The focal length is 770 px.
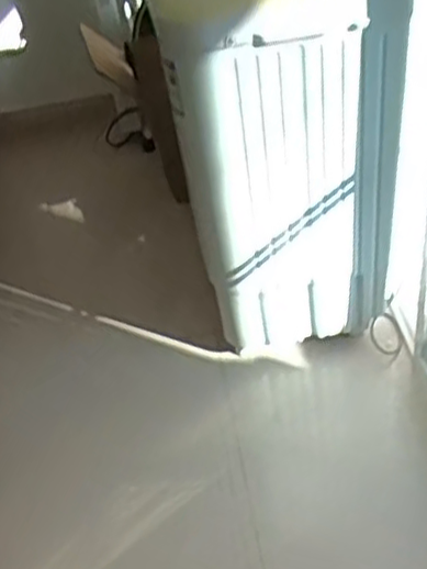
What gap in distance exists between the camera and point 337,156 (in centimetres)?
150.4

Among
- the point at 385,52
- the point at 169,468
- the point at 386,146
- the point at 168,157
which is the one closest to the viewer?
the point at 385,52

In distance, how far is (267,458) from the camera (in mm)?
1890

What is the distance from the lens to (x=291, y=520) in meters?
1.58

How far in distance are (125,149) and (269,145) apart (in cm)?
122.3

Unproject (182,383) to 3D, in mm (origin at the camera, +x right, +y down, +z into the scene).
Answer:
(-74, 244, 1863)

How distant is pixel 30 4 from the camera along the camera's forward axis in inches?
101.03

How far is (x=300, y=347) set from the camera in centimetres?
184.1

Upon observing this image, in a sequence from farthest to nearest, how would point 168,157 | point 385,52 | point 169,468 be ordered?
1. point 168,157
2. point 169,468
3. point 385,52

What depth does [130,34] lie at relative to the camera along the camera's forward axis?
2325mm

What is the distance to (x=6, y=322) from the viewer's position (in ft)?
6.79

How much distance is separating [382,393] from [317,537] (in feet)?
1.44

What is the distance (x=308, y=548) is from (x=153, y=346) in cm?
67.4

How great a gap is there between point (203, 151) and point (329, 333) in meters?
0.56

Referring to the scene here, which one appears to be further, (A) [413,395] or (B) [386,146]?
(A) [413,395]

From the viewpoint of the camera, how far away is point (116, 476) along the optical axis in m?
1.71

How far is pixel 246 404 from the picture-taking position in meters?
1.84

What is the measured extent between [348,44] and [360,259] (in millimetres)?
485

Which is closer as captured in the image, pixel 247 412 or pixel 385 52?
pixel 385 52

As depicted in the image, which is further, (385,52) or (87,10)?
(87,10)

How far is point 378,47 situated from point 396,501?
0.86 m

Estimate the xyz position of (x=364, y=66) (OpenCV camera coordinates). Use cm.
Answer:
(26.9, -38.0, 139.6)

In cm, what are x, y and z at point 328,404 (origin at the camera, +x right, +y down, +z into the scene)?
(28.4, 29.6, 185.8)
